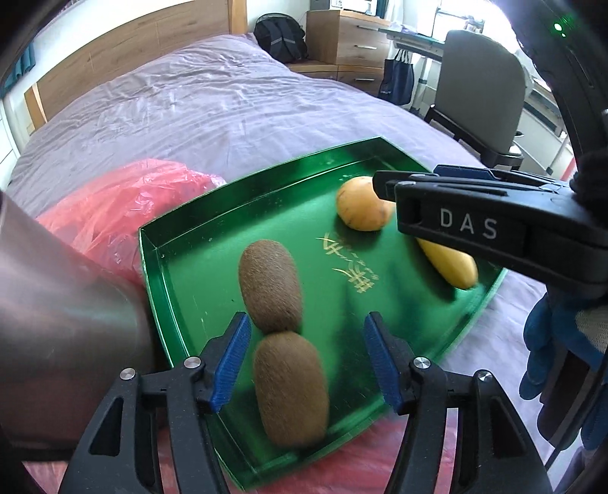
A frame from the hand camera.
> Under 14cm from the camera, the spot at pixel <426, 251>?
no
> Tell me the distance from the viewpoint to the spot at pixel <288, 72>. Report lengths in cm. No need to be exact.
66
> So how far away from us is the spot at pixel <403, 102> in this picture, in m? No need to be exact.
1.23
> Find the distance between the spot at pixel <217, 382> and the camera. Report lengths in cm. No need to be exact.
7
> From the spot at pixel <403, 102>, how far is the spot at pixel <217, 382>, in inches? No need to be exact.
69
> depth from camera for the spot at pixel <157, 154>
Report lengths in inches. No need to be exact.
11
